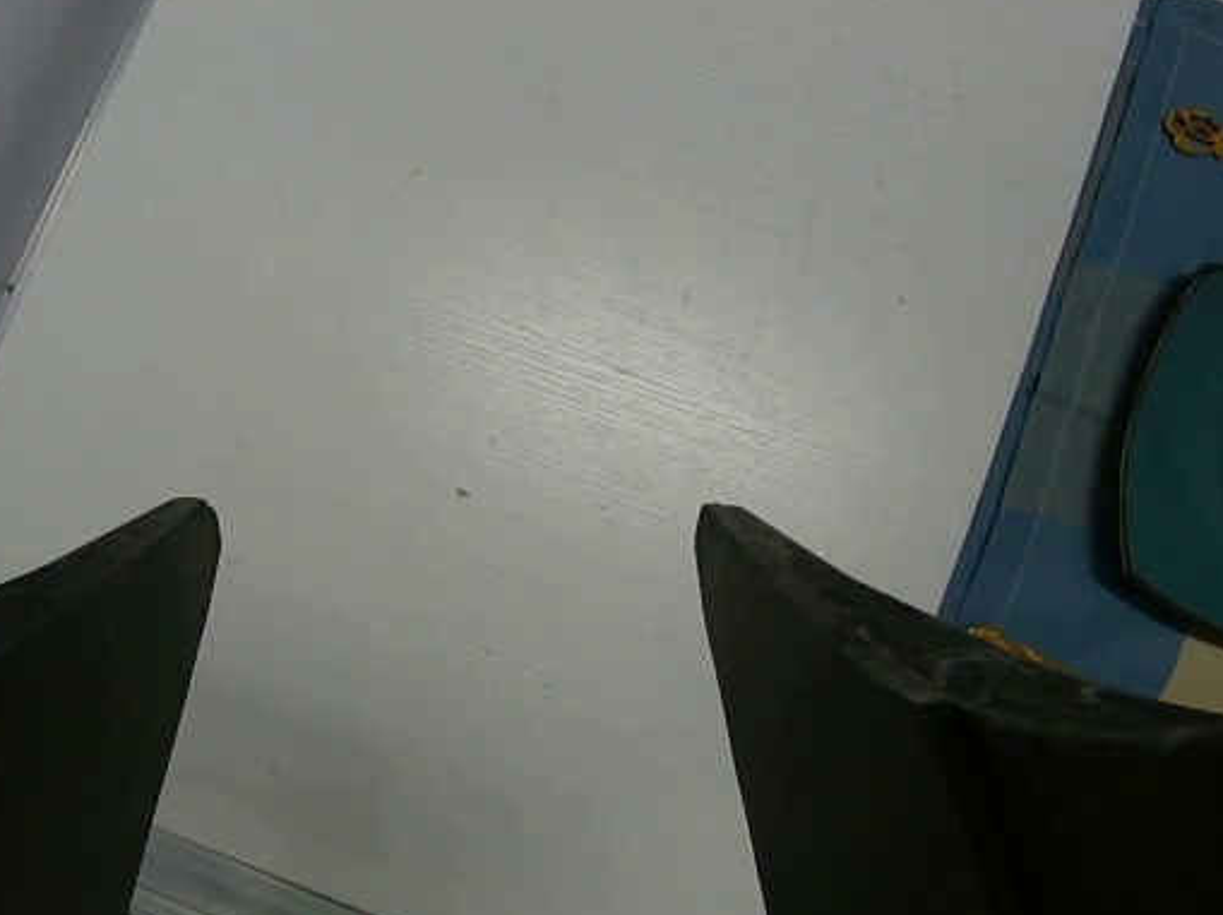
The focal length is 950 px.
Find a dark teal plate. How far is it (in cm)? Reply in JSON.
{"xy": [1195, 488], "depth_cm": 46.1}
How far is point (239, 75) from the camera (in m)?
0.503
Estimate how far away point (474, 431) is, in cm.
48.1
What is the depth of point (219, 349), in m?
0.486
